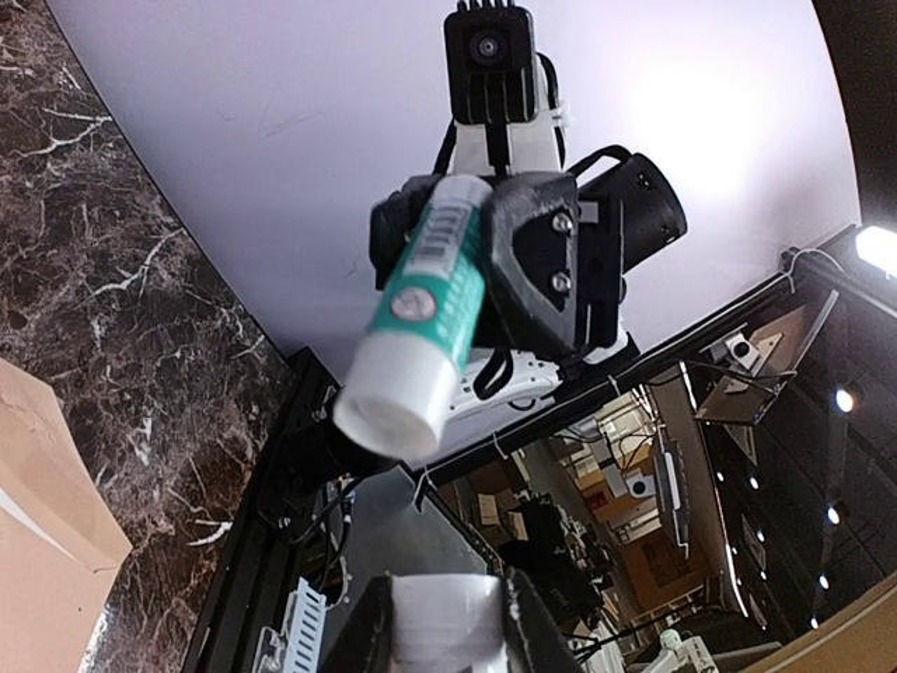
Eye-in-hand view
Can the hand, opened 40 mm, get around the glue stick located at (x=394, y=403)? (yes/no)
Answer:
Yes
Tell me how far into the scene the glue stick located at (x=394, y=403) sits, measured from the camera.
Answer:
The glue stick located at (x=394, y=403) sits about 3 in away.
